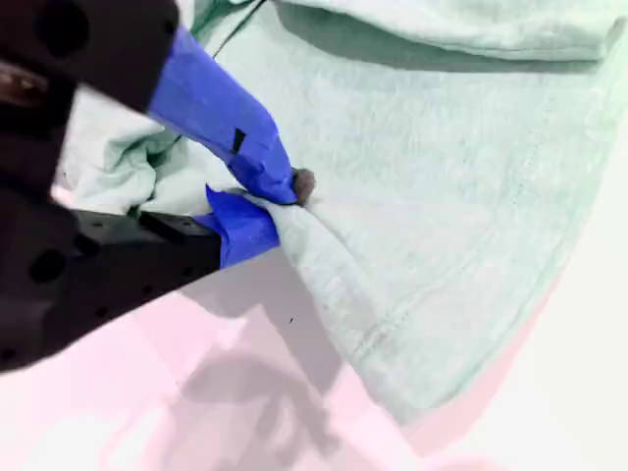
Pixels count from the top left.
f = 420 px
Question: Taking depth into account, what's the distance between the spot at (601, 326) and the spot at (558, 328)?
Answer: approx. 11 mm

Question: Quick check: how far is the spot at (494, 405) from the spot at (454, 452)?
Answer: approx. 19 mm

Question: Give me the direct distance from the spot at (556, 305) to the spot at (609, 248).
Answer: approx. 24 mm

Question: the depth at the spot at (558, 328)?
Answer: approx. 128 mm

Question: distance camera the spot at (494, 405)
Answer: approx. 128 mm

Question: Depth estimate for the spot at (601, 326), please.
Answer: approx. 124 mm

